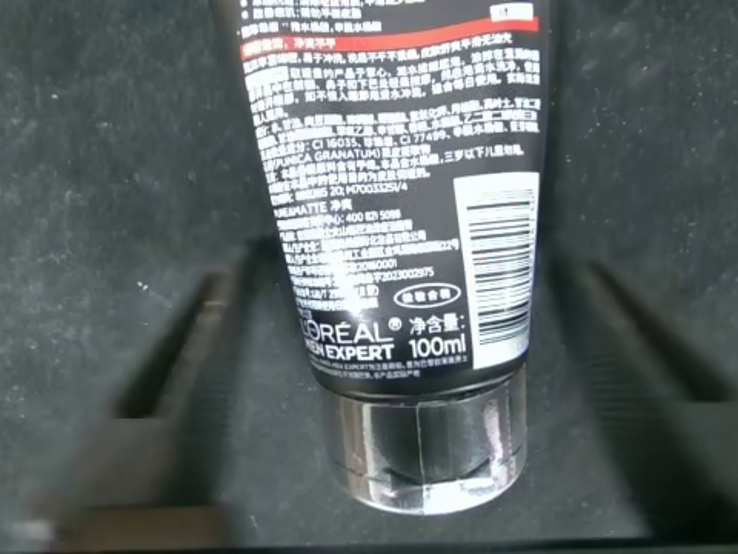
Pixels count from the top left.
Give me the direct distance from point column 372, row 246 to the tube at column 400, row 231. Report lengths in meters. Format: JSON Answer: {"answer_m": 0.005}
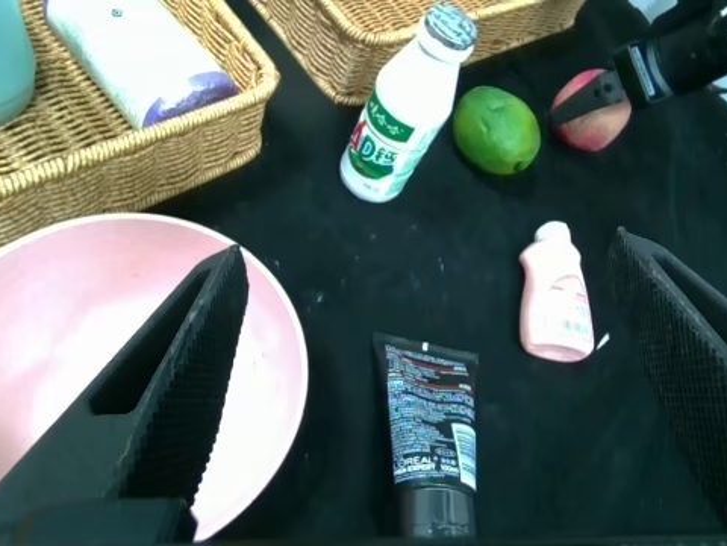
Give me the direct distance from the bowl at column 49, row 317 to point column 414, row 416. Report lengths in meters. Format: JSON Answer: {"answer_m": 0.193}
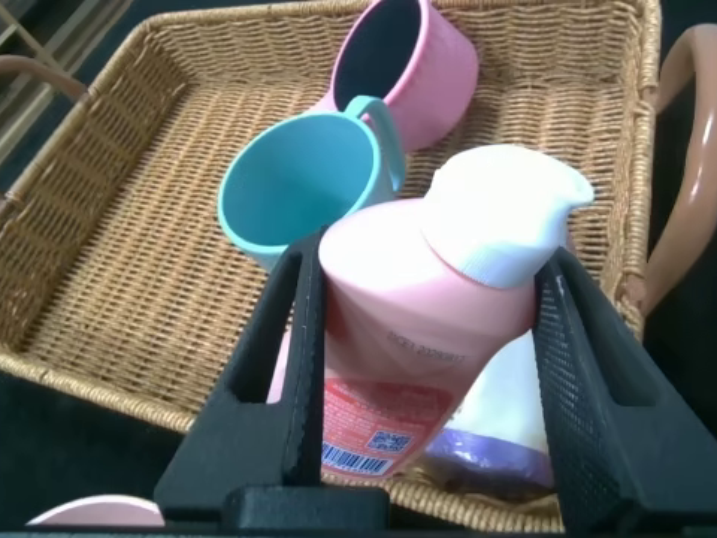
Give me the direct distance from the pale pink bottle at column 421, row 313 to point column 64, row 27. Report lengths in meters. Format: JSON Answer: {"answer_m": 1.961}
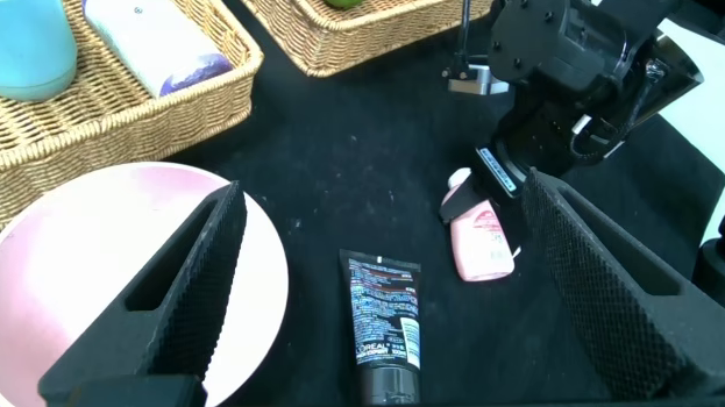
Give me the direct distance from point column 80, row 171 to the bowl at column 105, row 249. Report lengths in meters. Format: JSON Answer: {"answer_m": 0.057}
